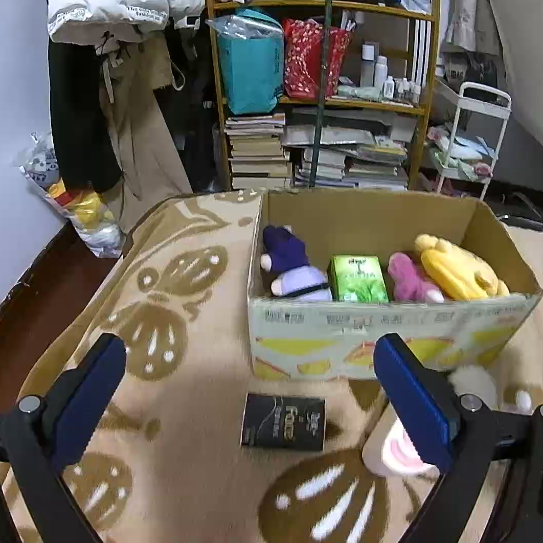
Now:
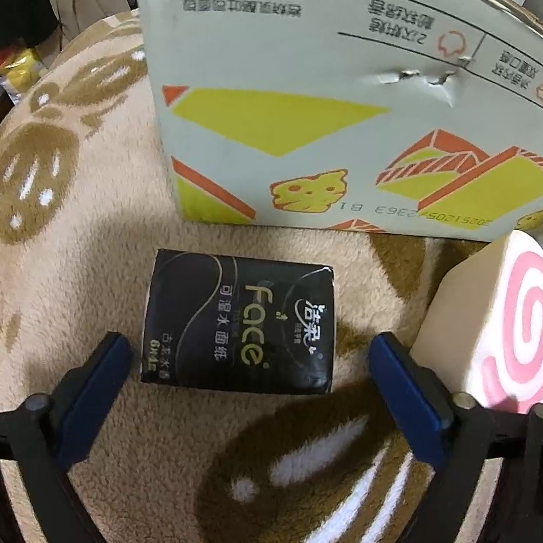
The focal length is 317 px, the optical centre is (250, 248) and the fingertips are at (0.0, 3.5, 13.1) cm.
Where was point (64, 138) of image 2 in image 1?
[174, 318]
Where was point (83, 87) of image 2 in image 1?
[180, 281]
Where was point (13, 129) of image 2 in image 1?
[132, 302]
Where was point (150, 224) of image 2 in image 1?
[238, 379]
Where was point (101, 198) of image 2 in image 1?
[207, 362]
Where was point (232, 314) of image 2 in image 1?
[280, 418]
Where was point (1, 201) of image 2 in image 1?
[134, 353]
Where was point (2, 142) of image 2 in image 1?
[126, 311]
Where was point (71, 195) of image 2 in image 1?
[187, 358]
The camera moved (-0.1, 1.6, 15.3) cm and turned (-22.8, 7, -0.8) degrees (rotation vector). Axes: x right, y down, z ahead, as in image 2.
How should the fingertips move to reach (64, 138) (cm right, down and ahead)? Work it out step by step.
Same point in image 1: (174, 318)
Lens distortion: too large to triangulate
Depth ≈ 17.5 cm
Right of the camera ≈ -12.4 cm
Down from the camera ≈ -7.3 cm
From the fingertips = (right, down, depth) - fingertips = (-12.4, -7.3, 17.5) - (0.0, 3.5, 13.1) = (-12.4, -10.8, 4.4) cm
Is that point where the fingertips would close? no
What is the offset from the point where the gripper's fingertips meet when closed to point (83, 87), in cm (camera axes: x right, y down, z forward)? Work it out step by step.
Same point in image 1: (180, 281)
Lens distortion: too large to triangulate
Depth ≈ 20.0 cm
Right of the camera ≈ -13.2 cm
Down from the camera ≈ -12.6 cm
From the fingertips = (right, down, depth) - fingertips = (-13.2, -12.6, 20.0) - (0.0, 3.5, 13.1) = (-13.2, -16.1, 6.9) cm
Is that point where the fingertips would close? no
